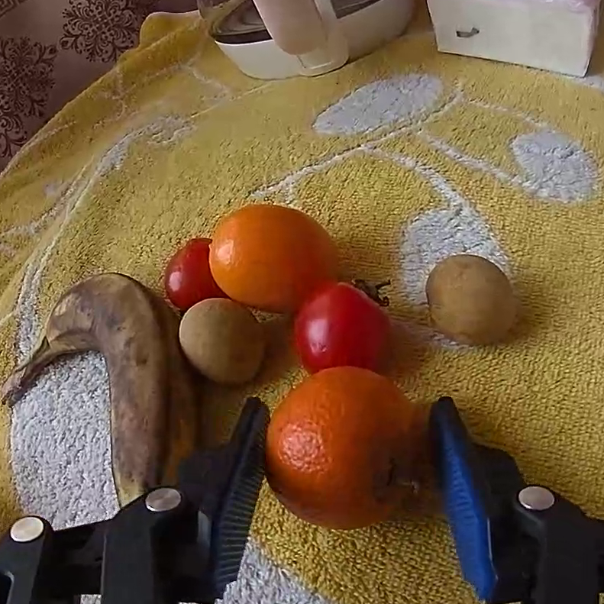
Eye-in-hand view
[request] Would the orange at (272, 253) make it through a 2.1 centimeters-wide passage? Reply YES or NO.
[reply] NO
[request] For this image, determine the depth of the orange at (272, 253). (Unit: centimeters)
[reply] 14.0 centimeters
